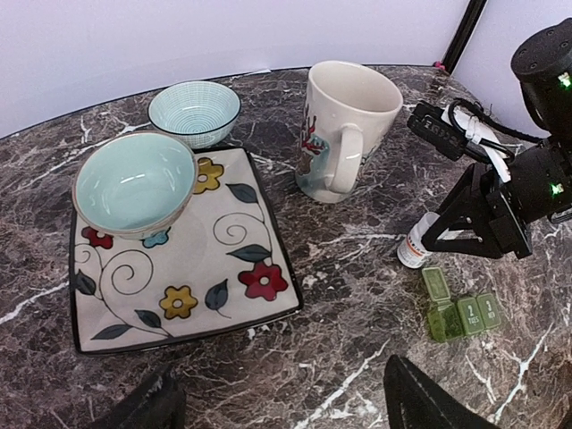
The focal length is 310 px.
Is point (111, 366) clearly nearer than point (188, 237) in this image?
Yes

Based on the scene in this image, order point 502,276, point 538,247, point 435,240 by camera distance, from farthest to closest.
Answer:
point 538,247 > point 502,276 > point 435,240

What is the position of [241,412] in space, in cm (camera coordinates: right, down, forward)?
(-3.0, 16.3, 21.7)

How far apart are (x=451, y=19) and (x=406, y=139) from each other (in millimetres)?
469

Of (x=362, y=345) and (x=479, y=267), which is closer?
(x=362, y=345)

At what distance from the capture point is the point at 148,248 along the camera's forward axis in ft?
0.92

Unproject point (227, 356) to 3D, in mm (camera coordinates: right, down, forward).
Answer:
(-44, 121, 244)

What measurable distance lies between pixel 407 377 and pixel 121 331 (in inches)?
9.22

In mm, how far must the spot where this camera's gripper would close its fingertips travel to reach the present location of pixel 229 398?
169

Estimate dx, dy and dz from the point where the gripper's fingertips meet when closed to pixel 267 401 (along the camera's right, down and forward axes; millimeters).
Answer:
(-12, 102, 133)

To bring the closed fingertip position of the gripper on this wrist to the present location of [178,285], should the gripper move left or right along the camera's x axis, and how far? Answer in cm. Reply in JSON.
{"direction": "left", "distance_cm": 9.4}

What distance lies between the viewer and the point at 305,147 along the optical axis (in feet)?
1.00

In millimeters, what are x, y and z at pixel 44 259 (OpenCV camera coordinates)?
(-254, 47, 263)

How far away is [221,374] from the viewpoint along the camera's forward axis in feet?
0.77

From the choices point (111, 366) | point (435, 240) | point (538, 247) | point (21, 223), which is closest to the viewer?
point (111, 366)

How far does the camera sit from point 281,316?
0.25 metres

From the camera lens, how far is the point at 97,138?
1.216 ft

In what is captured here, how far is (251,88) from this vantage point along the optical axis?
469 millimetres

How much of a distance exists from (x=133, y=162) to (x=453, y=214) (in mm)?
302

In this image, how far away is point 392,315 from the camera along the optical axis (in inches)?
11.14

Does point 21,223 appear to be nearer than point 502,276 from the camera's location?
Yes

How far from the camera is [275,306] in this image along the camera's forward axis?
0.852 ft

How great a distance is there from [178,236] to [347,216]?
0.19 meters

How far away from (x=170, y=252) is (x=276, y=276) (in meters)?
0.10

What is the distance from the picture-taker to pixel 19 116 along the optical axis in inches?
14.49

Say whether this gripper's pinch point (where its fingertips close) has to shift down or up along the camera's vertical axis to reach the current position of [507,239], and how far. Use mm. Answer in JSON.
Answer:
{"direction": "up", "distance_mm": 36}

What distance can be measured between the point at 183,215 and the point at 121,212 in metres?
0.07
